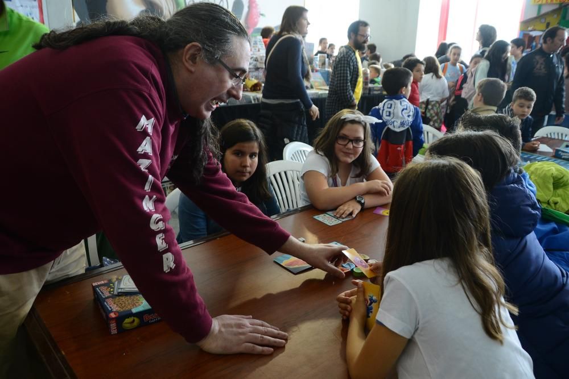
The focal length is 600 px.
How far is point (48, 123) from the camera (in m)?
1.285
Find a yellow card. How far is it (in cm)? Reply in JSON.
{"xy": [371, 303], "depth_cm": 147.1}
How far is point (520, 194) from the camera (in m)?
1.696
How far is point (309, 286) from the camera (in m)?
1.637
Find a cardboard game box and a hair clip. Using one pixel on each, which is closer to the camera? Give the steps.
Cardboard game box: at (122, 307), depth: about 146.0 cm
Hair clip: at (361, 119), depth: about 239.2 cm
Comparison: 146.0 < 239.2
Answer: cardboard game box
